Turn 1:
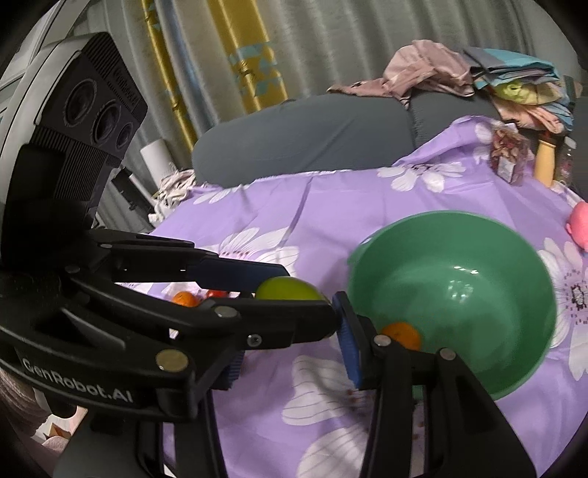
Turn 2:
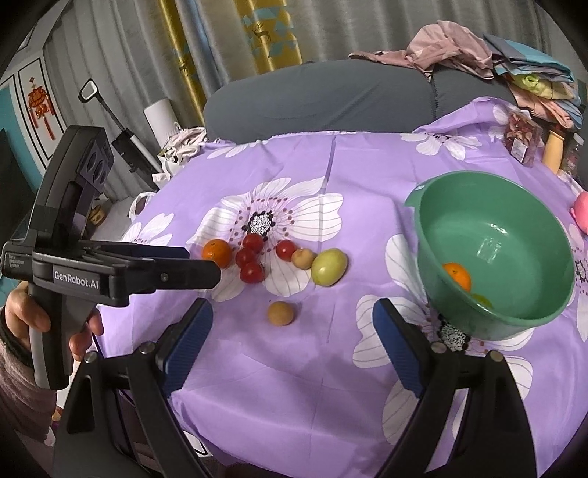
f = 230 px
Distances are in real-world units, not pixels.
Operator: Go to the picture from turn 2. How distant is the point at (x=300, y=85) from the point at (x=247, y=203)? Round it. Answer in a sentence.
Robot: Between the point at (x=247, y=203) and the point at (x=300, y=85), the distance is 45 centimetres.
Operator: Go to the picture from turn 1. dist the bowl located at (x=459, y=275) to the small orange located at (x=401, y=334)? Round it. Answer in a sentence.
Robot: The straight-line distance between the bowl located at (x=459, y=275) and the small orange located at (x=401, y=334) is 12 centimetres.
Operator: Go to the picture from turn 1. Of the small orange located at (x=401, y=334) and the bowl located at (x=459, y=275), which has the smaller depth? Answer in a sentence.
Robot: Of the small orange located at (x=401, y=334) and the bowl located at (x=459, y=275), the one in front from the camera's view is the small orange.
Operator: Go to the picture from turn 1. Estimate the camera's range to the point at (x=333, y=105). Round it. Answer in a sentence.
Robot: The camera is separated from the point at (x=333, y=105) by 55 centimetres.
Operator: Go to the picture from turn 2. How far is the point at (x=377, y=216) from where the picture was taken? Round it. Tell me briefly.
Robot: The point at (x=377, y=216) sits 27 centimetres from the camera.
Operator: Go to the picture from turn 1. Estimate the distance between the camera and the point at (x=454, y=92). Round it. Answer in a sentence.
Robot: Measured from the camera, the point at (x=454, y=92) is 38 centimetres away.
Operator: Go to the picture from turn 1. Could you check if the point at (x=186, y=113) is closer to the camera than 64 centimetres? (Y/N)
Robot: N
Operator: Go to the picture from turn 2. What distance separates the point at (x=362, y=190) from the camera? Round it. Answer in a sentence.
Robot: The range from the camera to the point at (x=362, y=190) is 31 centimetres.
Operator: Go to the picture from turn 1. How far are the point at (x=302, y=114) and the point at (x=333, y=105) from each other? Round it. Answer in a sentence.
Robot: The vector from the point at (x=302, y=114) to the point at (x=333, y=105) has a length of 9 centimetres.
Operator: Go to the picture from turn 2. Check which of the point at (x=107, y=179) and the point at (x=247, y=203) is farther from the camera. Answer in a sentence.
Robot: Of the point at (x=107, y=179) and the point at (x=247, y=203), the camera is farther from the point at (x=107, y=179).
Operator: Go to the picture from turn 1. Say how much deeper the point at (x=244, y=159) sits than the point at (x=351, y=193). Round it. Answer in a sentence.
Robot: Measured from the camera, the point at (x=244, y=159) sits behind the point at (x=351, y=193) by 24 centimetres.
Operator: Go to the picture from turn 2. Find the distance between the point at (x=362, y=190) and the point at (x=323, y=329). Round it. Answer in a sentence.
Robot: The point at (x=362, y=190) and the point at (x=323, y=329) sit about 20 centimetres from each other.
